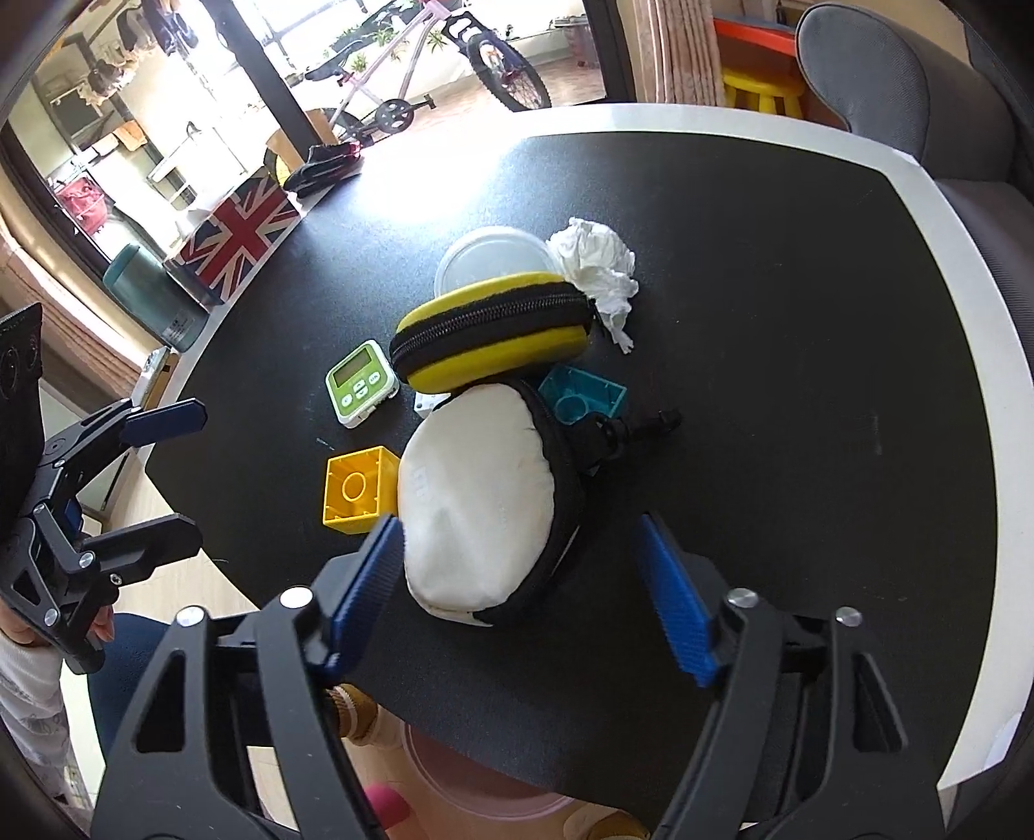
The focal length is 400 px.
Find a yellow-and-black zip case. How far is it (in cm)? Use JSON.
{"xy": [494, 339], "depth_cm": 11.9}
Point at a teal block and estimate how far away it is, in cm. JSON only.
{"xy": [581, 397], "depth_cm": 14.5}
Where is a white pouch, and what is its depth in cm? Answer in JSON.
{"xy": [478, 510], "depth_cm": 12.7}
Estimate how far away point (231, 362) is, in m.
0.294
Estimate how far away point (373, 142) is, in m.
1.225
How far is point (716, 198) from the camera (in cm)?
21.0
